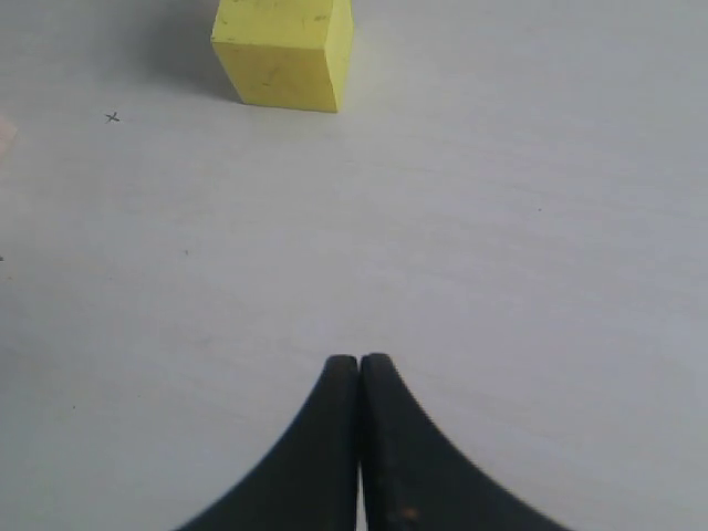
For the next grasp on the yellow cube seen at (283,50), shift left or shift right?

left

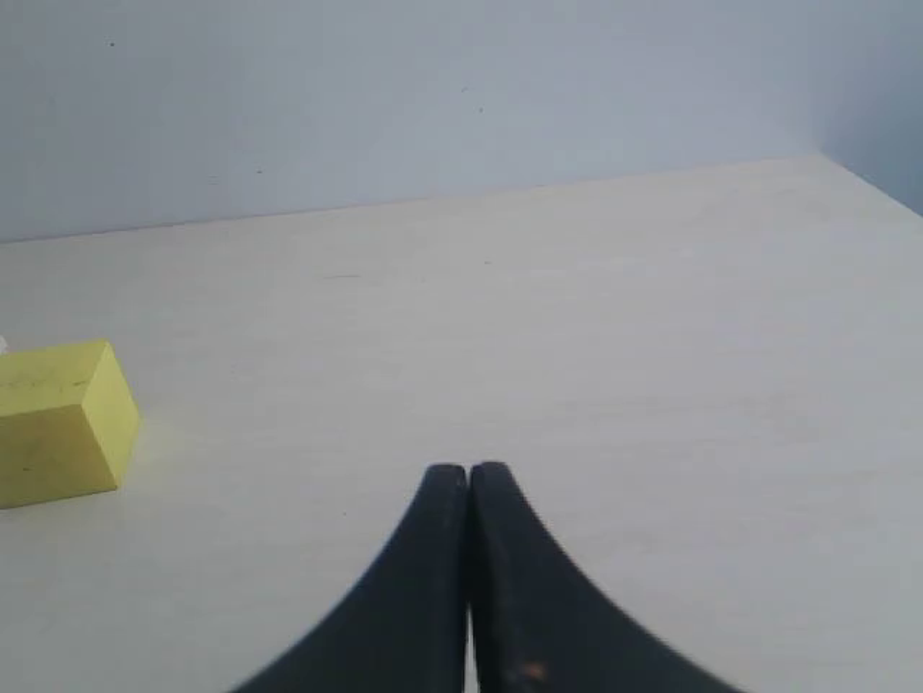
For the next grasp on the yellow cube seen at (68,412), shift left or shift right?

left

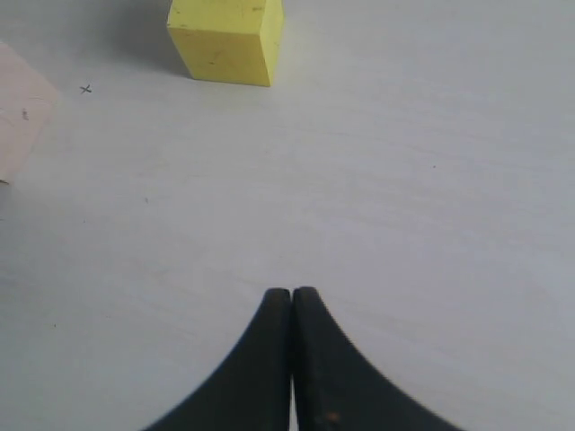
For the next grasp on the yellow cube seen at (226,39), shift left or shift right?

left

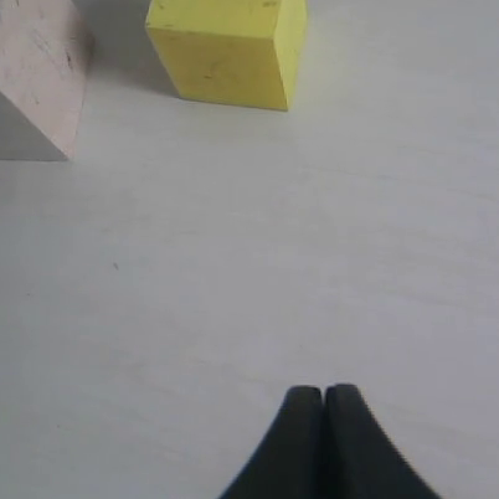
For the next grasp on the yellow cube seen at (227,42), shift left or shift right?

left

